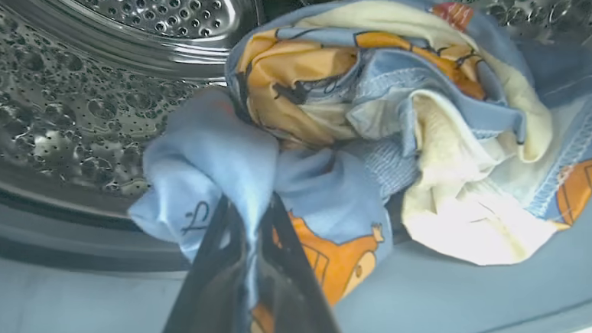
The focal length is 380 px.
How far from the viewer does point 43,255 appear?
17.1 centimetres

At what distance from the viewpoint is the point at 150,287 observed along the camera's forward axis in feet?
0.655

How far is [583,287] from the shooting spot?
15.6 centimetres

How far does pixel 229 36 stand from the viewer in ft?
1.392

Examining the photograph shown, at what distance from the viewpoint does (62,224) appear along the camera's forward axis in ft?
0.616
